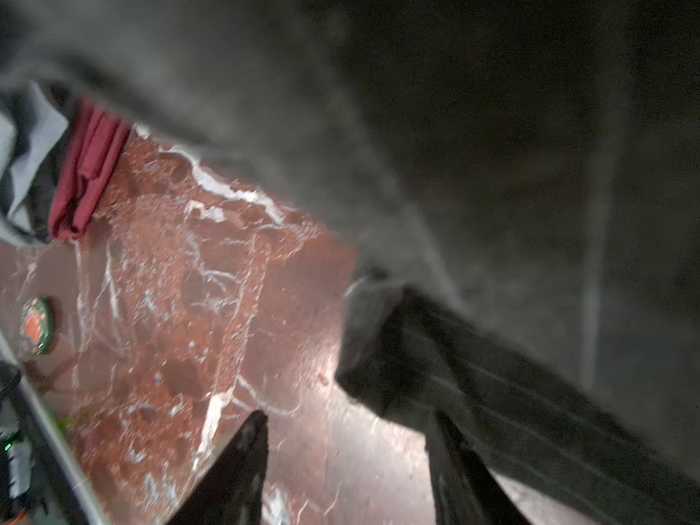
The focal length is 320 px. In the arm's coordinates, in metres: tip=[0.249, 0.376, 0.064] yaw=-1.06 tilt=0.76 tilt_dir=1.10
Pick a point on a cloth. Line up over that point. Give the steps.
Cloth: at (98, 138)
Going straight down, the gripper lands at: (394, 383)
Gap right in the image: about -0.223 m
Gap up in the image: about 0.148 m
Image right, in the arm's axes = (cos(yaw), sin(yaw)) = (cos(-1.06), sin(-1.06)) = (0.489, -0.872)
Image up, in the arm's axes = (-sin(yaw), cos(yaw)) = (0.872, 0.489)
Move = gap right * image right + gap up * image up = -0.223 * (0.489, -0.872) + 0.148 * (0.872, 0.489) = (0.020, 0.267) m
Target = tip + move = (0.249, 0.376) + (0.020, 0.267) = (0.269, 0.643) m
Length of the move = sqrt(0.020^2 + 0.267^2) = 0.268 m
Lined up already (within 0.02 m)? 0.268 >= 0.02, so no
